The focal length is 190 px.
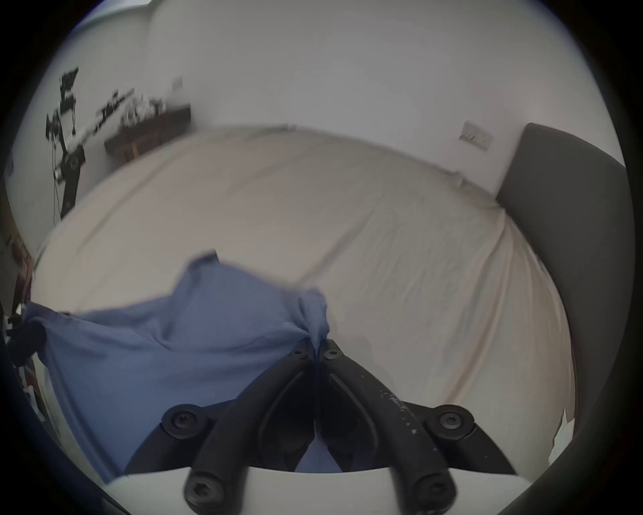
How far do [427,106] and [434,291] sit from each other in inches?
36.80

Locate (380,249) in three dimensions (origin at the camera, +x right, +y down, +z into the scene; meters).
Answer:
(0.099, -0.014, 0.306)

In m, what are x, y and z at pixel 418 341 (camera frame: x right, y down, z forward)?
(0.119, 0.103, 0.201)

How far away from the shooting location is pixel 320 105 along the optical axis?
0.816 meters

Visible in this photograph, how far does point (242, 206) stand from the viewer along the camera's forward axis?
353 mm

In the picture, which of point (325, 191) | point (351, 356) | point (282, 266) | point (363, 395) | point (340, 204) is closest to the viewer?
point (363, 395)

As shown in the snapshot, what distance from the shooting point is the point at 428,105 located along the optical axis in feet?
2.048

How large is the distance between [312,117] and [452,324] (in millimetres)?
1128

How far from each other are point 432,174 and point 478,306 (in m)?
0.658

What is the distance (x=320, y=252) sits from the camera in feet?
0.946

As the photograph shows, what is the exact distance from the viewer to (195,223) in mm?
310

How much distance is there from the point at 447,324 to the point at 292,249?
0.254m

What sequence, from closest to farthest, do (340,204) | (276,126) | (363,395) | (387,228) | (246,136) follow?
(363,395) → (387,228) → (340,204) → (246,136) → (276,126)

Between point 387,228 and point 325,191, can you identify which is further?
point 325,191

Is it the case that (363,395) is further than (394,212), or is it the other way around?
(394,212)

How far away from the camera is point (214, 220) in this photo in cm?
32.0

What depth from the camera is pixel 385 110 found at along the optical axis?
2.400 ft

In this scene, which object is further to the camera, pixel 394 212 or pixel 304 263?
pixel 394 212

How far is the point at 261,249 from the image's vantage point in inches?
11.00

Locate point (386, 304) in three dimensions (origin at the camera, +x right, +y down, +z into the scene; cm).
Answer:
(8.5, 6.0, 23.6)

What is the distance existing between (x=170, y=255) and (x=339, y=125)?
100.7cm

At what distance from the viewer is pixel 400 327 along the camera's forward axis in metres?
0.214

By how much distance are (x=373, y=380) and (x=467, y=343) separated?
236 mm
